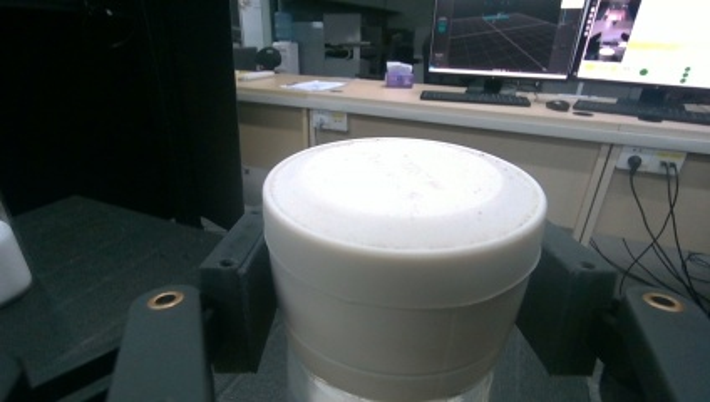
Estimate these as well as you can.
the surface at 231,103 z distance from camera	4 feet
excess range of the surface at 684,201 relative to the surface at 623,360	4 feet
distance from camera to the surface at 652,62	5 feet
